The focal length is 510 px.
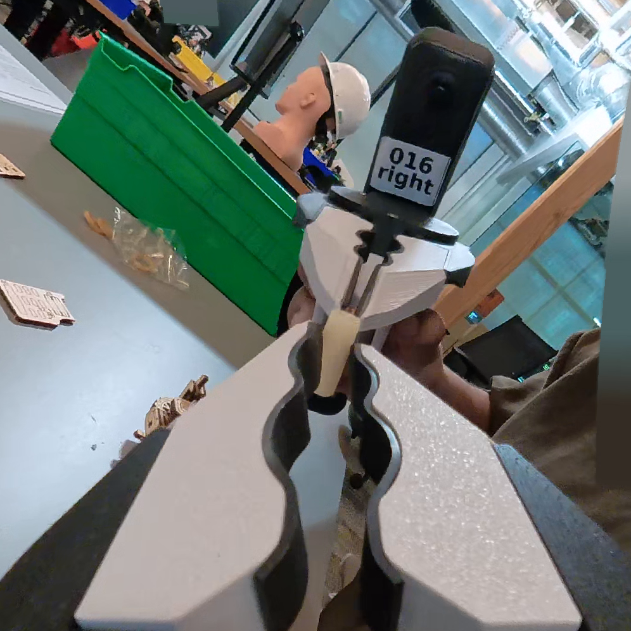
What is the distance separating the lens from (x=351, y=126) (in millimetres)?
1833

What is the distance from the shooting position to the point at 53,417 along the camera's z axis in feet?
0.721

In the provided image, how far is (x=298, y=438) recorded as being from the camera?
104mm

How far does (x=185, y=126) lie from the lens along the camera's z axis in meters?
0.478

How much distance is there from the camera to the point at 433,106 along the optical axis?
273 mm

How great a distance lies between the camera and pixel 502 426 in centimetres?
36.3

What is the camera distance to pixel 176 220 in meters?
0.505

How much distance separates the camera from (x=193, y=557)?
6.9 centimetres

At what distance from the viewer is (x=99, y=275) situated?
0.358 m
